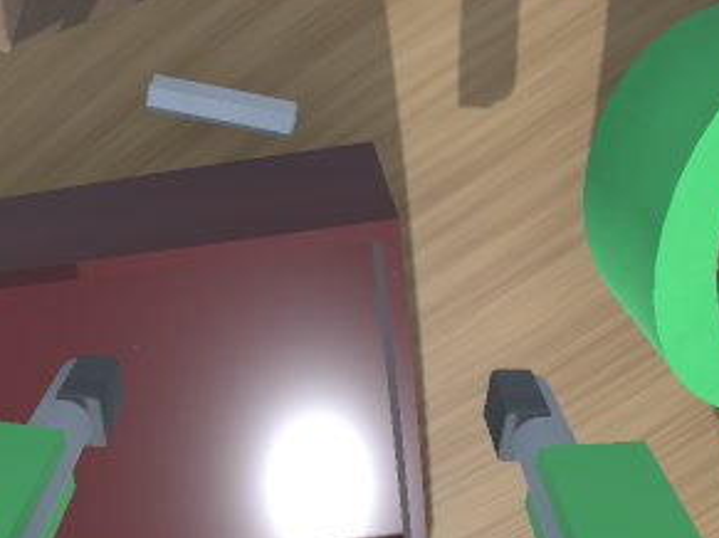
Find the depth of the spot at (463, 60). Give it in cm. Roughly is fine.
About 18 cm

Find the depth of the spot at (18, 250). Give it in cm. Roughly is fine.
About 14 cm

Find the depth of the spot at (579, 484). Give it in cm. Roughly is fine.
About 12 cm

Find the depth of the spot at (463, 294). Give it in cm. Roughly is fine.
About 21 cm

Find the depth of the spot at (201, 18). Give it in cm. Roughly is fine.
About 16 cm

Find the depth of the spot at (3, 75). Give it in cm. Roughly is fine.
About 17 cm

